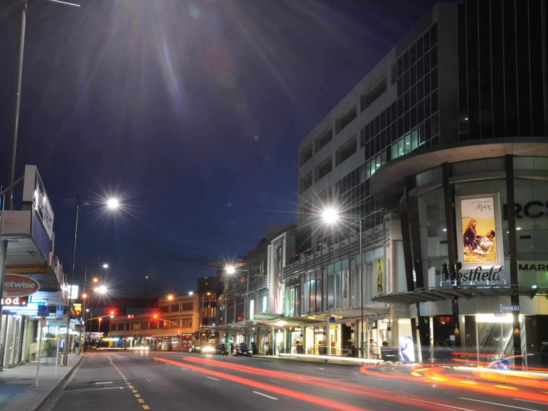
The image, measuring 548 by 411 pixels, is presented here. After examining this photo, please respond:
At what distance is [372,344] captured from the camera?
57.9m

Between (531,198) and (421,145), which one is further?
(421,145)

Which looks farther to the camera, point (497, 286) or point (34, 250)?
point (497, 286)

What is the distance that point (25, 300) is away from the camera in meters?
21.7

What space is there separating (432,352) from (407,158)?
1415 cm

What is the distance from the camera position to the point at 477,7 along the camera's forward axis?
47885 millimetres

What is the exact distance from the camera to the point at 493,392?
2112 centimetres

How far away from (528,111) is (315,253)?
32734 mm

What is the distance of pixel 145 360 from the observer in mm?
55406

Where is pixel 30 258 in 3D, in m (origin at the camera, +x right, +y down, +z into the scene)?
(-6.22, 1.35, 16.36)

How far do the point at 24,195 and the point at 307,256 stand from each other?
62.8 meters

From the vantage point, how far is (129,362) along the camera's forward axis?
169ft

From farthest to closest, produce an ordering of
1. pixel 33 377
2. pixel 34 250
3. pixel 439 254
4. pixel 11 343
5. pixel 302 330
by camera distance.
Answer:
pixel 302 330, pixel 439 254, pixel 11 343, pixel 33 377, pixel 34 250

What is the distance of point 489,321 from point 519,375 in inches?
425

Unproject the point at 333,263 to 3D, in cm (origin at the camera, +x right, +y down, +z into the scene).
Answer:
(624, 612, 6681)

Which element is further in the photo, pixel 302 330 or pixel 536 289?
pixel 302 330

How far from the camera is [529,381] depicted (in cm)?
2889

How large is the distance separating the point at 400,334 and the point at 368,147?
19.1 m

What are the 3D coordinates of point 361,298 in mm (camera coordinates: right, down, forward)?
(6990, 7361, 50348)

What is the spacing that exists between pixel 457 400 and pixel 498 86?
110 ft

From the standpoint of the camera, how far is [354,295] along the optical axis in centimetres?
6043

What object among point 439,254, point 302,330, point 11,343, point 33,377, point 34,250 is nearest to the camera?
point 34,250

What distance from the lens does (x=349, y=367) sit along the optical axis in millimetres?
44579
